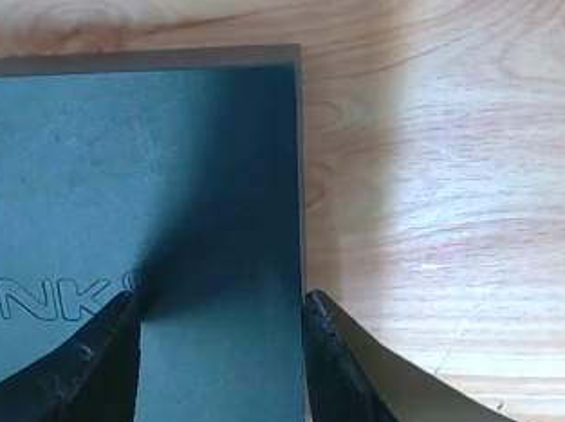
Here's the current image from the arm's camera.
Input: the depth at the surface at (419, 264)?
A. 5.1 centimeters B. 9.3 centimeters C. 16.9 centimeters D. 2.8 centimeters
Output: C
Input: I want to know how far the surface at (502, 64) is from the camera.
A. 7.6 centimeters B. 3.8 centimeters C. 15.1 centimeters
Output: C
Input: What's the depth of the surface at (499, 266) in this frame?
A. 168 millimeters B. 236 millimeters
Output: A
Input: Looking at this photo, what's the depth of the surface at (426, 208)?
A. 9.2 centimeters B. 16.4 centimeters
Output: B
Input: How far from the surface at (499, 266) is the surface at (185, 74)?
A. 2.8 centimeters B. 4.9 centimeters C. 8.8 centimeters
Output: C
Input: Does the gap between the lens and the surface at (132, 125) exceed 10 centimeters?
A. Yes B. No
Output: A
